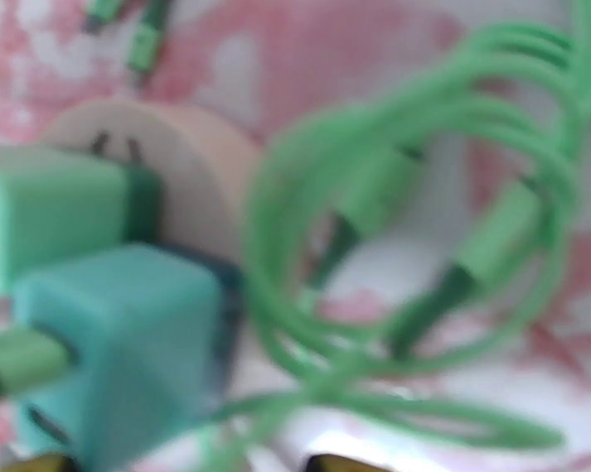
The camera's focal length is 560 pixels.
Let me know the depth of point (386,459). Answer: It's about 14.1 cm away.
Estimate the real-world distance between point (560,33) and point (14,122). Answer: The distance is about 20.1 cm.
What's the distance between point (188,173) and point (386,459)? Answer: Approximately 9.2 cm.
how far is point (524,415) from point (130,45) in real life Answer: Estimated: 16.1 cm.
Point (14,122) and point (130,45): which of them is farther from the lens? Answer: Point (14,122), I'd say.
24 cm — is point (188,173) closer than that to the camera? Answer: yes
What's the z-distance of point (560,33) from the camera? Answer: I'd estimate 10.8 cm.
What's the depth of point (524,415) in this frame? Answer: 12.2 cm or so.
